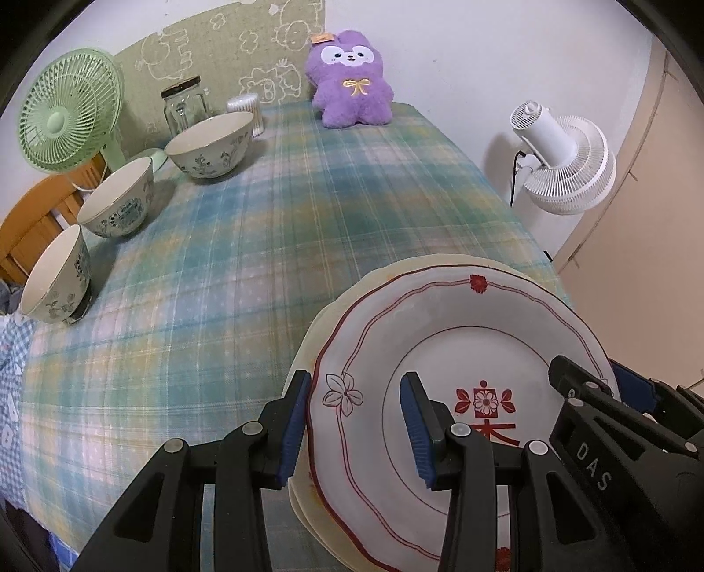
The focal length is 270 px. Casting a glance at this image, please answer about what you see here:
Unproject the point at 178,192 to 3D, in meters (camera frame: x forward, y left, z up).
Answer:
(0.297, 0.248, 0.162)

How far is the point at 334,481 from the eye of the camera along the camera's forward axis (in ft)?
0.295

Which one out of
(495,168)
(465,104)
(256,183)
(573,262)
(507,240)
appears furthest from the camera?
(573,262)

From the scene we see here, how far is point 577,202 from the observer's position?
16.08 inches

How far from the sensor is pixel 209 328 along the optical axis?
0.192 meters

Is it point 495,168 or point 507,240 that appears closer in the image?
point 507,240

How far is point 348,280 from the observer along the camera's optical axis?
214mm

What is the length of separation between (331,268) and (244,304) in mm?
77

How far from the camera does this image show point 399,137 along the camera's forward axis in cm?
35.6

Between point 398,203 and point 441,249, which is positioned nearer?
point 441,249

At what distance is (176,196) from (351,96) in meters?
0.304

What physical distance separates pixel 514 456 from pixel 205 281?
24.7 cm

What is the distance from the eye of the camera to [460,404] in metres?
0.134

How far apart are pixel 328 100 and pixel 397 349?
0.412 m

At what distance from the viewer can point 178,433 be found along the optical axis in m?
0.149

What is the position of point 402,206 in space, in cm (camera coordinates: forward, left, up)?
(26.2, -4.9, 10.4)

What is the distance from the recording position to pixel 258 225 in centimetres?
24.9

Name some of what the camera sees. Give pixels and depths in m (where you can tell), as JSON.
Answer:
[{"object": "red-trim plate", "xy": [440, 335], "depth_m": 0.156}, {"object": "mid bowl", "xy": [119, 198]}, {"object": "green fan", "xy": [66, 115]}, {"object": "swab tub", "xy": [247, 108]}, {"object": "jar", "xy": [183, 108], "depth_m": 0.274}, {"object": "cream plate", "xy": [396, 271]}]
